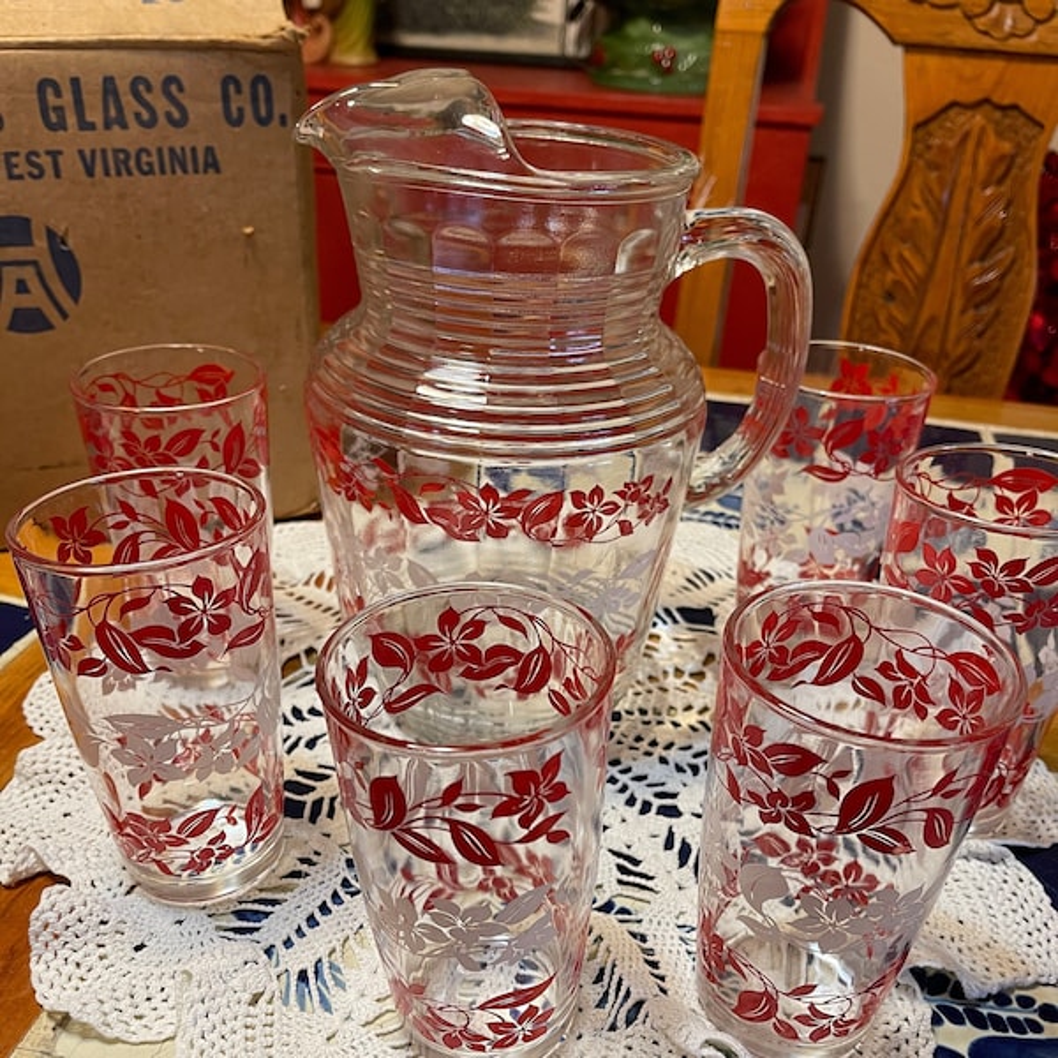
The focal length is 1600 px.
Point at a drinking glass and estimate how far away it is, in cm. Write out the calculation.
Location: (473, 803)
Edges: (459, 584), (491, 1053)
Apparent span = √((491 - 459)² + (1053 - 584)²) = 470 px
Actual span ≈ 12.9 cm
Depth = focal length · actual span / apparent span = 1600 · 12.9 / 470 = 43.9 cm
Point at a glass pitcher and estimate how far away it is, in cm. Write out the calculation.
Location: (524, 351)
Edges: (476, 81), (625, 669)
Apparent span = √((625 - 476)² + (669 - 81)²) = 607 px
Actual span ≈ 19.5 cm
Depth = focal length · actual span / apparent span = 1600 · 19.5 / 607 = 51.4 cm
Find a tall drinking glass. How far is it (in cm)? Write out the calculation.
Location: (836, 803)
Edges: (766, 1057), (896, 588)
Apparent span = √((896 - 766)² + (1057 - 588)²) = 487 px
Actual span ≈ 13.4 cm
Depth = focal length · actual span / apparent span = 1600 · 13.4 / 487 = 44.0 cm
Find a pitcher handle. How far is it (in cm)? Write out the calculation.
Location: (780, 334)
Edges: (734, 485), (755, 210)
Apparent span = √((755 - 734)² + (485 - 210)²) = 276 px
Actual span ≈ 9.6 cm
Depth = focal length · actual span / apparent span = 1600 · 9.6 / 276 = 55.7 cm
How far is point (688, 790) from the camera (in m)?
0.533
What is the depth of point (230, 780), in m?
0.494
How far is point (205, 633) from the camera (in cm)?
47.5
